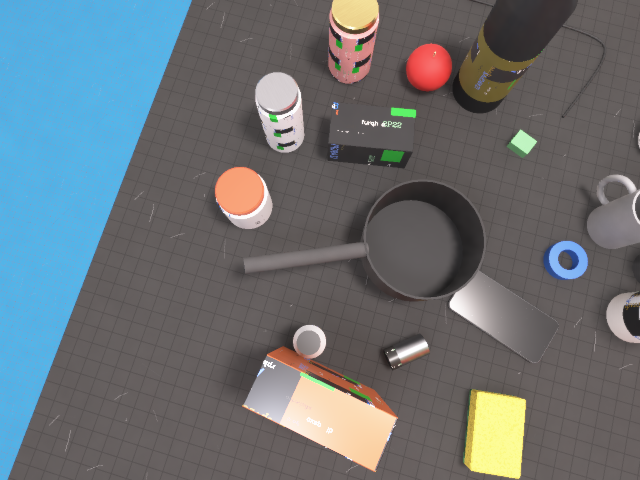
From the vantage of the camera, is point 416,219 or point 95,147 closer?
point 416,219

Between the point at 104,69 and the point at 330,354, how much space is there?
130.1 centimetres

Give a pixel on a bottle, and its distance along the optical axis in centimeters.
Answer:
(309, 341), 58.2 centimeters

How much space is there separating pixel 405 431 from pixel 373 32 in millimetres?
584

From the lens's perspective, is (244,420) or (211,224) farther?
(211,224)

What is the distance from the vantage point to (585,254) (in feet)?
2.371

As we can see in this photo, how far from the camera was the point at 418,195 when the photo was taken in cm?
72.9

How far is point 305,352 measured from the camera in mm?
580

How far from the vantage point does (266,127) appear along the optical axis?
2.265ft

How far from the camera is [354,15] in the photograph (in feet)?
2.141

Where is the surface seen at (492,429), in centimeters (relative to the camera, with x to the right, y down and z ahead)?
(24.2, 26.6, 65.9)

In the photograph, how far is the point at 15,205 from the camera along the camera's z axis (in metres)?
1.440

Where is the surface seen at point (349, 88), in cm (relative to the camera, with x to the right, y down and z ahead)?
(5.0, -25.7, 79.5)

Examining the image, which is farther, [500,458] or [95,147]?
[95,147]

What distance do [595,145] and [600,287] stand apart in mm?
235

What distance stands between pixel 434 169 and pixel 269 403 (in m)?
0.466

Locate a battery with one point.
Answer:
(406, 351)

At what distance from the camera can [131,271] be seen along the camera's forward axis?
739mm

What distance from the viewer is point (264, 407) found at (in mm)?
489
